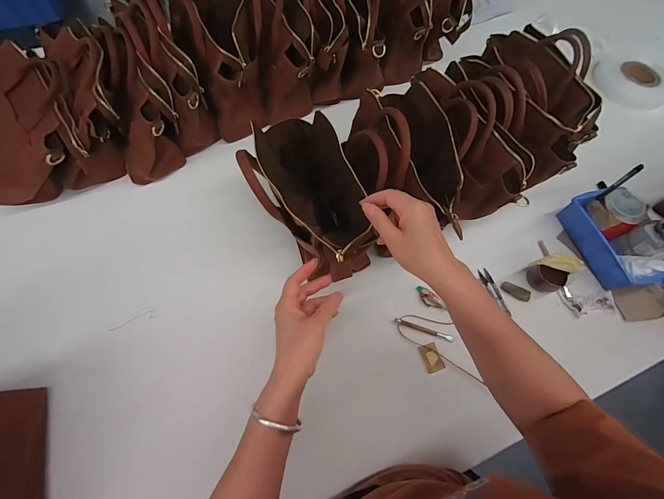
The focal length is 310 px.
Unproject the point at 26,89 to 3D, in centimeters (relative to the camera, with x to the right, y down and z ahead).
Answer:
(-57.6, -30.1, 58.1)

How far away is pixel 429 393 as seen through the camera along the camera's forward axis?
0.515m

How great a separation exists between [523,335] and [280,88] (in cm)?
65.0

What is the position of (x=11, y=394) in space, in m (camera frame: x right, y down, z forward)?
(-0.444, 0.200, 0.427)

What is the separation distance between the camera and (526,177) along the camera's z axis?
0.527m

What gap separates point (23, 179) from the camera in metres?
0.549

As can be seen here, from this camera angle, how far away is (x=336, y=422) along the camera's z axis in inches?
20.34

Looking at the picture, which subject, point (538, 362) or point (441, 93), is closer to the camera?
point (538, 362)

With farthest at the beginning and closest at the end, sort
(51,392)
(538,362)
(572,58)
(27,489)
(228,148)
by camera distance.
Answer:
1. (228,148)
2. (572,58)
3. (51,392)
4. (27,489)
5. (538,362)

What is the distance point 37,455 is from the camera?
44.4cm

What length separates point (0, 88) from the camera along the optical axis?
57.4cm

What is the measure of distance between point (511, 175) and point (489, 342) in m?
0.310

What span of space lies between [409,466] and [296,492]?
175mm

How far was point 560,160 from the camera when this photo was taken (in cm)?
53.8

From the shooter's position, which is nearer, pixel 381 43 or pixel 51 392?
pixel 51 392

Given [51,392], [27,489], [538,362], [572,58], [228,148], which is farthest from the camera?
[228,148]

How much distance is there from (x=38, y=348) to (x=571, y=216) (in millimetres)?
1033

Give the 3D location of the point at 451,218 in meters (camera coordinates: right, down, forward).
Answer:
(0.178, -0.047, 0.462)

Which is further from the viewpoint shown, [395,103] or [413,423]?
[395,103]

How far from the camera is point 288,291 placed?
38.7 centimetres

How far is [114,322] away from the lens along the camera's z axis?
1.834ft

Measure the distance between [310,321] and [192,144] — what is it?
0.510 m

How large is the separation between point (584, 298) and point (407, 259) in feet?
1.638
